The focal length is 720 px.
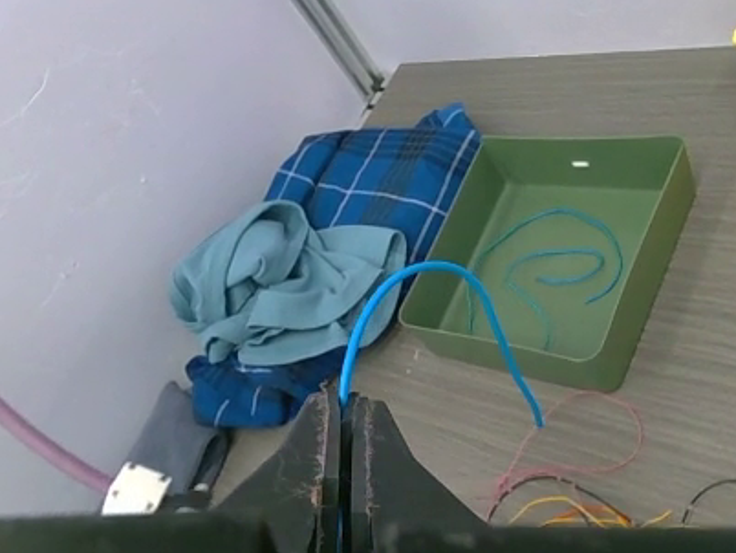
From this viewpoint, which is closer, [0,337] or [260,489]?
[260,489]

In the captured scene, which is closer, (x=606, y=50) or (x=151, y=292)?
(x=606, y=50)

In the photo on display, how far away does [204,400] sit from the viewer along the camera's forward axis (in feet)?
2.28

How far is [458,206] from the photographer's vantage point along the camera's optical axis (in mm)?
654

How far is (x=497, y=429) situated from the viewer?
56.8 cm

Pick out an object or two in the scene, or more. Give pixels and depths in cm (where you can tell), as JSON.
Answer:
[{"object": "blue cable", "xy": [431, 266]}, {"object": "green tray", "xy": [656, 284], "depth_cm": 55.6}]

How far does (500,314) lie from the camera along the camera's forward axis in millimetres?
628

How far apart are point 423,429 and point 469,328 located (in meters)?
0.10

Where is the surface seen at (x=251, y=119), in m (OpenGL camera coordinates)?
(-0.137, 0.183, -0.860)

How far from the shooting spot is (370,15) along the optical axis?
2.886ft

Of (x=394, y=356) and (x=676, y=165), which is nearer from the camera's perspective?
(x=676, y=165)

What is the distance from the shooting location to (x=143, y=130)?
765 mm

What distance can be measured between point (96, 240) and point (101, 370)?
0.463 ft

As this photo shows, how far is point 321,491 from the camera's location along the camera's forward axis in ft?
0.30

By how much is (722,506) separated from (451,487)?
0.20m

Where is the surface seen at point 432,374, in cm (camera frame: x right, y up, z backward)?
(5.7, -8.7, -63.2)

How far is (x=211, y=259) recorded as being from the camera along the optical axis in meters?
0.70

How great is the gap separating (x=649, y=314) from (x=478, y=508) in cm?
19.9
